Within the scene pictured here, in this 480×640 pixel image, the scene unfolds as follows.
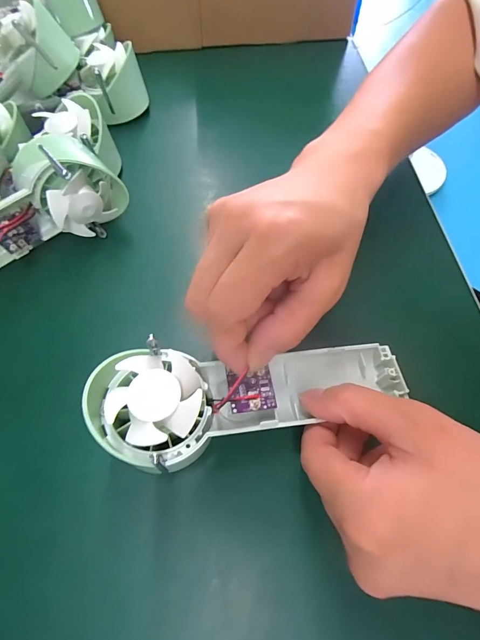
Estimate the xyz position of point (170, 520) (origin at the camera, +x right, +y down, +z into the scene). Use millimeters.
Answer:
(-52, 150, 258)

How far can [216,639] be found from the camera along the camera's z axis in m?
0.203

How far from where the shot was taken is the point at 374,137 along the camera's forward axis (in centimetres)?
19.5

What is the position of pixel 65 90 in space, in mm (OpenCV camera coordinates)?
(-172, -225, 339)

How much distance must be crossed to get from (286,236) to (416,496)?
0.115m

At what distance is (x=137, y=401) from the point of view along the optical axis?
169 millimetres

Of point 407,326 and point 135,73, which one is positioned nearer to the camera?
point 407,326

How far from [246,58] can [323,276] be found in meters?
0.421

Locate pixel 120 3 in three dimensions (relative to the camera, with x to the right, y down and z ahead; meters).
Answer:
(-0.137, -0.360, 0.392)

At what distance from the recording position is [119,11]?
15.67 inches

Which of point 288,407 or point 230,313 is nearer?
point 230,313

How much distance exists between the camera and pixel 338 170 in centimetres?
18.6

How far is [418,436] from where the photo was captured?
0.149 metres

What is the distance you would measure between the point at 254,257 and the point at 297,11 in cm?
45.4

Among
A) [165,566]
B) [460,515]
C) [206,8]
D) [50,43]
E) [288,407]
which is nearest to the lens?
[460,515]

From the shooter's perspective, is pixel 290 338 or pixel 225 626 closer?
pixel 290 338

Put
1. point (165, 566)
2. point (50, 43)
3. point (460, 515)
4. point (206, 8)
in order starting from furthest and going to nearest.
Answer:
point (206, 8) → point (50, 43) → point (165, 566) → point (460, 515)

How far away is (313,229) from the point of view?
0.495 ft

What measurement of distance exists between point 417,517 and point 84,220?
27.1 centimetres

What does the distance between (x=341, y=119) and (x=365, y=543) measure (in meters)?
0.235

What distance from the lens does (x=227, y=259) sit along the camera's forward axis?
15.9cm

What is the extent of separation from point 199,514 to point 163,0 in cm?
53.6

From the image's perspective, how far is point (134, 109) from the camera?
0.357m
